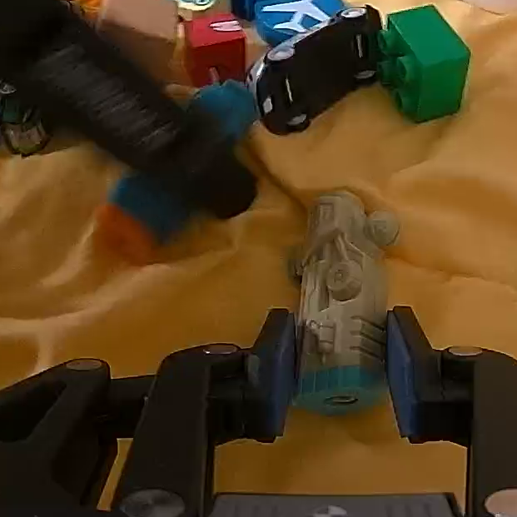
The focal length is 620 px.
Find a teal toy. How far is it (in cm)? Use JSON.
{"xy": [147, 211], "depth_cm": 16.3}
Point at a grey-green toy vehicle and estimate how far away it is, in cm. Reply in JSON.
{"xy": [343, 286], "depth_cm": 14.1}
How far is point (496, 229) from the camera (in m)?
0.187
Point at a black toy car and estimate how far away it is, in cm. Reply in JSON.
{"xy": [318, 66], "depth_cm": 21.2}
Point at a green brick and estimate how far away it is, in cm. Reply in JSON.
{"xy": [426, 62], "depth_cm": 20.2}
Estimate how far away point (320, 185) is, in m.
0.193
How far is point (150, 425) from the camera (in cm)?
7.1
